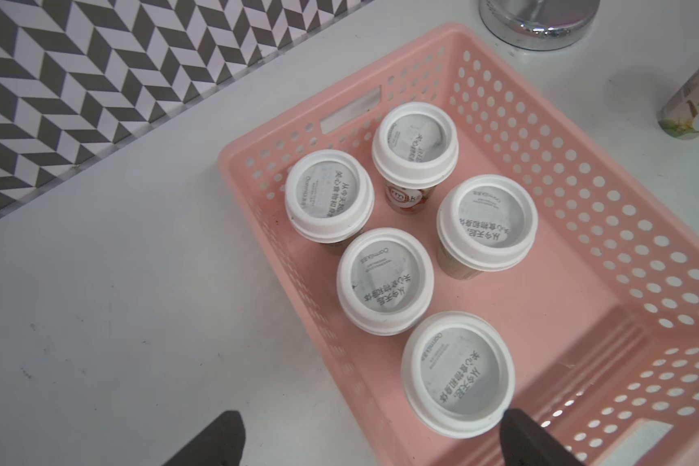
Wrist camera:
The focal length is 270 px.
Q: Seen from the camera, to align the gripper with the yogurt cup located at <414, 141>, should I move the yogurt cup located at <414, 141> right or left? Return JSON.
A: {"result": "left"}
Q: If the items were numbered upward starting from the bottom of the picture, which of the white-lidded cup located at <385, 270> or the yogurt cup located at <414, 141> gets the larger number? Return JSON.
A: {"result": "the yogurt cup"}
